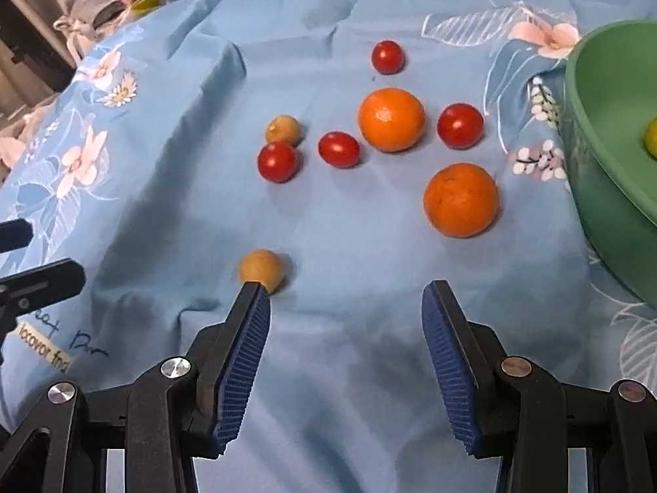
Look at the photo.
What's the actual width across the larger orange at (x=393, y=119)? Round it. 4 cm.
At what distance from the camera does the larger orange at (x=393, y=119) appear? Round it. 26 cm.
